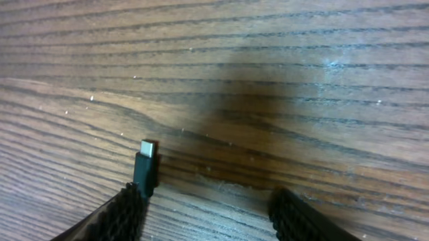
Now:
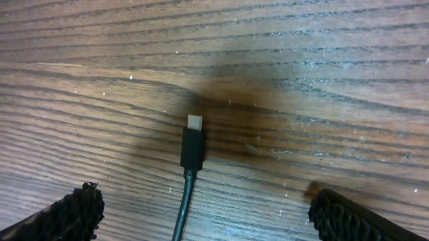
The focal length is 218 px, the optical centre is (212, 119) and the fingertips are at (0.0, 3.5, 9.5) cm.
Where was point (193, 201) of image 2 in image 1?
[145, 225]
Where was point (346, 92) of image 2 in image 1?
[297, 129]
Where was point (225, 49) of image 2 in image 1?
[180, 77]
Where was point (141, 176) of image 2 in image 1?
[98, 196]
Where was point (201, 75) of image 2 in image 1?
[156, 102]
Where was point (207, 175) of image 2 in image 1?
[159, 200]
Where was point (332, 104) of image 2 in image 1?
[282, 140]
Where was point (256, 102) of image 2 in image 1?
[208, 132]
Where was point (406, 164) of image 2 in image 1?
[355, 207]
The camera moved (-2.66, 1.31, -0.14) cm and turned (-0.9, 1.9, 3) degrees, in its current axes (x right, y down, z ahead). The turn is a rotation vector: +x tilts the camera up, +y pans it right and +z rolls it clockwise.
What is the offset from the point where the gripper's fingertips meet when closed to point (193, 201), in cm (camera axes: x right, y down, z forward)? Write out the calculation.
In image 1: (145, 225)
Lens distortion: small
With the camera's turn undone = (145, 225) rotated by (0.9, -1.9, -3) degrees = (143, 225)
Parallax in x = 143 - 193 = -50 px
Pixels from centre = 143 - 212 = -69 px
Depth = (focal length * move right - pixels from centre * move ahead) / parallax = (218 * (-2.66) - (-69) * (-0.14)) / (-50) = (-579.88 - 9.66) / (-50) = -589.54 / (-50) = 11.8 cm
Right of the camera = (x - centre x) * depth / focal length = (193 - 212) * 11.8 / 218 = -1.0 cm
Down from the camera = (y - centre y) * depth / focal length = (201 - 119) * 11.8 / 218 = 4.4 cm
From the fingertips = (right, down, depth) - fingertips = (-1.0, 4.4, 11.8) - (0.0, 3.5, 9.5) = (-1.0, 0.9, 2.3) cm
Between the fingers? no
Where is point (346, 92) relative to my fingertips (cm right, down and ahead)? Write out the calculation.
In image 1: (297, 129)
Lens distortion: small
With the camera's turn undone = (297, 129) rotated by (0.9, -1.9, -3) degrees = (289, 121)
Parallax in x = 289 - 346 = -57 px
Pixels from centre = 289 - 212 = 77 px
Depth = (focal length * move right - pixels from centre * move ahead) / parallax = (218 * (-2.66) - 77 * (-0.14)) / (-57) = (-579.88 - (-10.78)) / (-57) = -569.1 / (-57) = 10.0 cm
Right of the camera = (x - centre x) * depth / focal length = (346 - 212) * 10.0 / 218 = 6.1 cm
Down from the camera = (y - centre y) * depth / focal length = (92 - 119) * 10.0 / 218 = -1.2 cm
From the fingertips = (right, down, depth) - fingertips = (6.1, -1.2, 10.0) - (0.0, 3.5, 9.5) = (6.1, -4.7, 0.5) cm
Between the fingers? no
